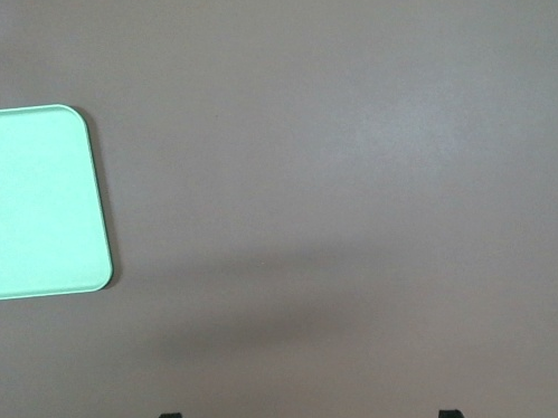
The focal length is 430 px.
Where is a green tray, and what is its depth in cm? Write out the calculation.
Location: (43, 235)
Opposite edges: (30, 108), (46, 294)
Size in pixels = √((46 - 30)² + (294 - 108)²) = 187 px
Real size ≈ 26.7 cm
Distance = focal length × real size / size in pixels = 430 × 26.7 / 187 = 61.4 cm
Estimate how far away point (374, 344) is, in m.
0.649
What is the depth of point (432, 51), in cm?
57.5
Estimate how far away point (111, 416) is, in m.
0.678
